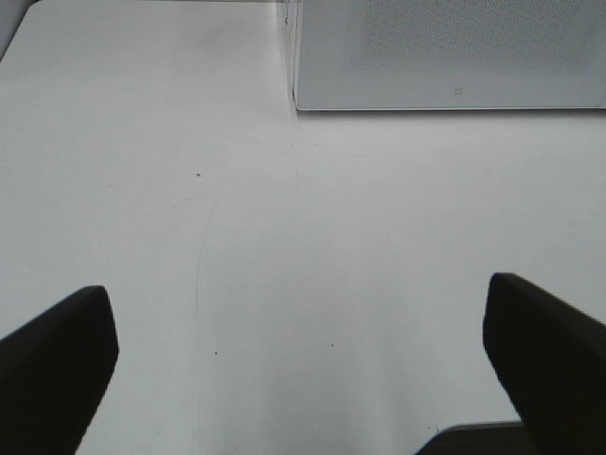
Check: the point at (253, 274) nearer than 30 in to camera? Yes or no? yes
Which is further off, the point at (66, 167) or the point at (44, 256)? Of the point at (66, 167) and the point at (44, 256), the more distant from the viewpoint is the point at (66, 167).
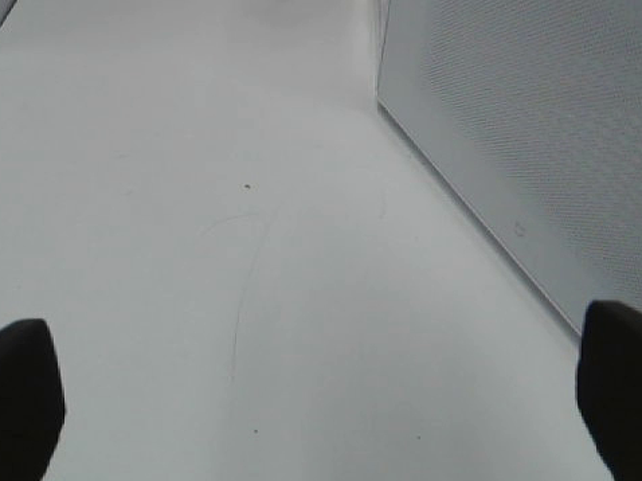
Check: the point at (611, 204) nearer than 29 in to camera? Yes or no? yes
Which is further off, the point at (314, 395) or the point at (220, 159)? Of the point at (314, 395) and the point at (220, 159), the more distant from the viewpoint is the point at (220, 159).
